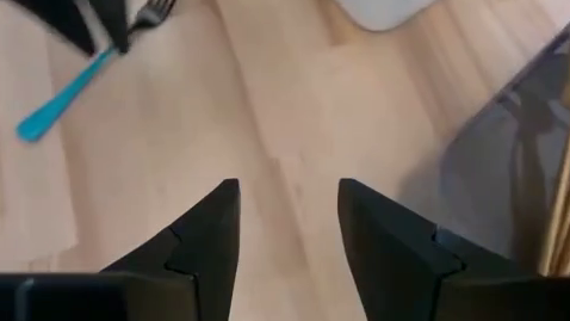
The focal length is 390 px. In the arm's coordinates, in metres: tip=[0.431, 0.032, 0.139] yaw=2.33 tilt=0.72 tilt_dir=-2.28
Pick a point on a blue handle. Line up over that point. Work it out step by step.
Blue handle: pixel (37, 124)
Going straight down, the gripper lands at: (296, 236)
Error right in the picture ≈ -0.187 m
Error up in the picture ≈ 0.079 m
Picture right, in the arm's axes = (cos(yaw), sin(yaw)) = (cos(2.33), sin(2.33)) = (-0.688, 0.725)
Picture up, in the arm's axes = (-sin(yaw), cos(yaw)) = (-0.725, -0.688)
Move = error right × picture right + error up × picture up = -0.187 × (-0.688, 0.725) + 0.079 × (-0.725, -0.688) = (0.071, -0.190) m
Goal = tip + move = (0.431, 0.032) + (0.071, -0.190) = (0.502, -0.158) m
Length of the move = √(0.071² + (-0.190)²) = 0.203 m
Lined up to begin with (within 0.02 m)? 0.203 ≥ 0.02, so no
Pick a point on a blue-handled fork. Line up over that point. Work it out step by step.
Blue-handled fork: pixel (154, 12)
Going straight down, the gripper lands at: (296, 236)
Error right in the picture ≈ -0.109 m
Error up in the picture ≈ 0.173 m
Picture right, in the arm's axes = (cos(yaw), sin(yaw)) = (cos(2.33), sin(2.33)) = (-0.688, 0.725)
Picture up, in the arm's axes = (-sin(yaw), cos(yaw)) = (-0.725, -0.688)
Move = error right × picture right + error up × picture up = -0.109 × (-0.688, 0.725) + 0.173 × (-0.725, -0.688) = (-0.050, -0.198) m
Goal = tip + move = (0.431, 0.032) + (-0.050, -0.198) = (0.381, -0.166) m
Length of the move = √((-0.050)² + (-0.198)²) = 0.204 m
Lined up to begin with (within 0.02 m)? 0.204 ≥ 0.02, so no
